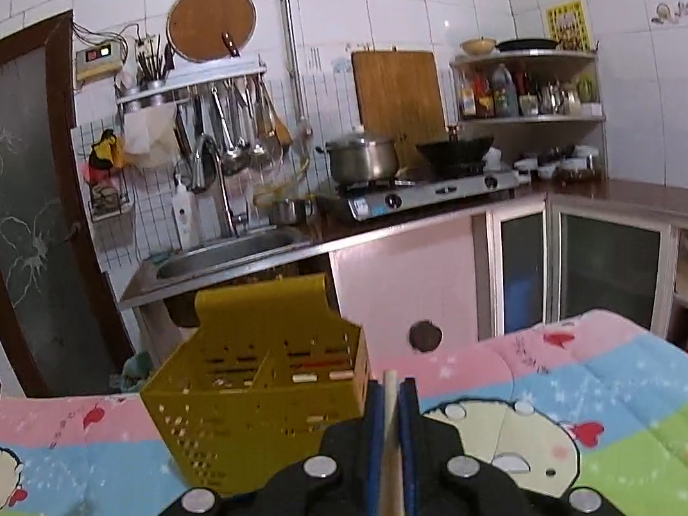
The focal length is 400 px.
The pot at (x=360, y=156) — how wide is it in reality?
Around 23.1 centimetres, I'd say.

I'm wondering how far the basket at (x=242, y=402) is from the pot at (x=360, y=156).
Just about 117.0 centimetres.

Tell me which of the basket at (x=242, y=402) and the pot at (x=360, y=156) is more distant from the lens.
The pot is the farther one.

